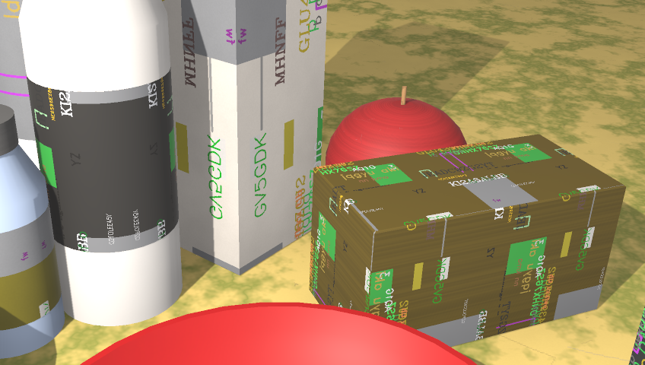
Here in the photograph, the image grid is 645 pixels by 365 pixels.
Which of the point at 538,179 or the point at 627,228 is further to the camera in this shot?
the point at 627,228

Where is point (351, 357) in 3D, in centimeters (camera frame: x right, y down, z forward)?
(1.2, 7.0, 30.3)

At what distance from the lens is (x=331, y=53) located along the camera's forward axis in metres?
0.75

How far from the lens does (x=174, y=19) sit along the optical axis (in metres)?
0.36

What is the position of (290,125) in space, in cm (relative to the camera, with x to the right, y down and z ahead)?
(-1.7, -2.9, 39.0)

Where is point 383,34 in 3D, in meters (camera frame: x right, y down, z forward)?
(0.066, -0.160, 0.822)

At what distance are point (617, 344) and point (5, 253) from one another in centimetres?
27.5

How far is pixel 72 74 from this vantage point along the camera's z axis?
11.73 inches

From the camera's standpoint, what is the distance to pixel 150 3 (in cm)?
30.7

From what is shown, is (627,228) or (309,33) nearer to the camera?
(309,33)

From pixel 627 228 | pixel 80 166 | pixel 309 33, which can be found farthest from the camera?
pixel 627 228

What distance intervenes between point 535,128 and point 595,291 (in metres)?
0.24

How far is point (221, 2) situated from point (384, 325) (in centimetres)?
15.7

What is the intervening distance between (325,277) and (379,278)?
5.3cm

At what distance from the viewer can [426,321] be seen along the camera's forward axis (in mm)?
333

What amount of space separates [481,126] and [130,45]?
354mm

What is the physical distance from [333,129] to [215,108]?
0.22m

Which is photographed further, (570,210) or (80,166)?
(570,210)

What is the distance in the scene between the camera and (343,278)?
33.8 centimetres

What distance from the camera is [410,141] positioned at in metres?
0.39

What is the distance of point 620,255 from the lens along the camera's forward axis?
427 millimetres

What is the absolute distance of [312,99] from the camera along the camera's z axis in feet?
1.31

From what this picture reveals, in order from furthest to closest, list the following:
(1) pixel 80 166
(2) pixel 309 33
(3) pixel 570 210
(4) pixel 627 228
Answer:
1. (4) pixel 627 228
2. (2) pixel 309 33
3. (3) pixel 570 210
4. (1) pixel 80 166
